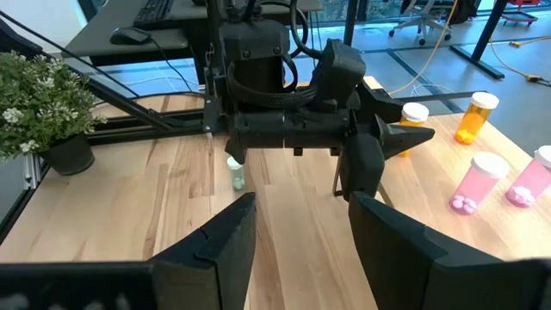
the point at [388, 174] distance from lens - 31.7 cm
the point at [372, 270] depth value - 8.5 cm
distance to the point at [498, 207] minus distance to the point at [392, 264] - 20.7 cm
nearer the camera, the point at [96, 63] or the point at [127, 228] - the point at [127, 228]
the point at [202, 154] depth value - 57.0 cm
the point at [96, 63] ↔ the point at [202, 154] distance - 54.0 cm
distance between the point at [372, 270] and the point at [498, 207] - 27.5 cm
